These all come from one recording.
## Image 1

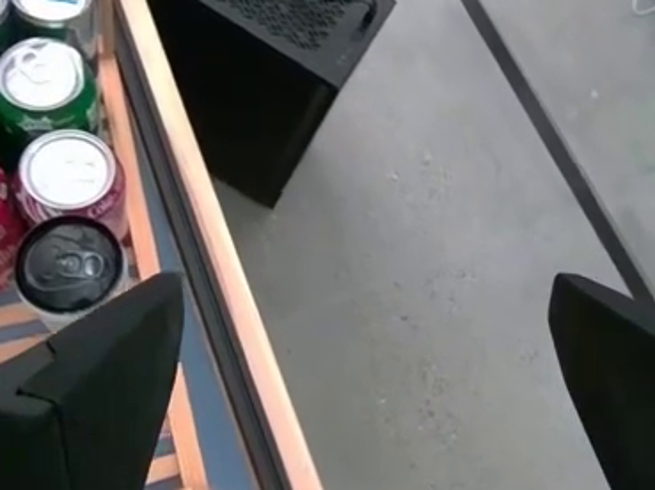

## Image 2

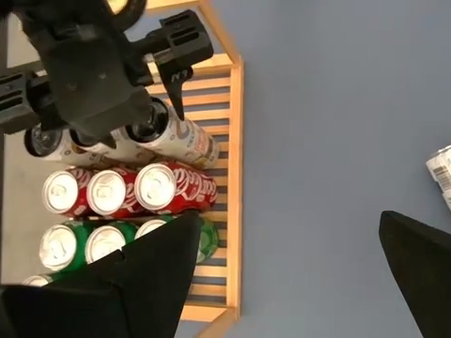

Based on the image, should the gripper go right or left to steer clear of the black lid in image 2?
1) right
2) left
1
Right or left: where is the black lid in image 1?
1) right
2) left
2
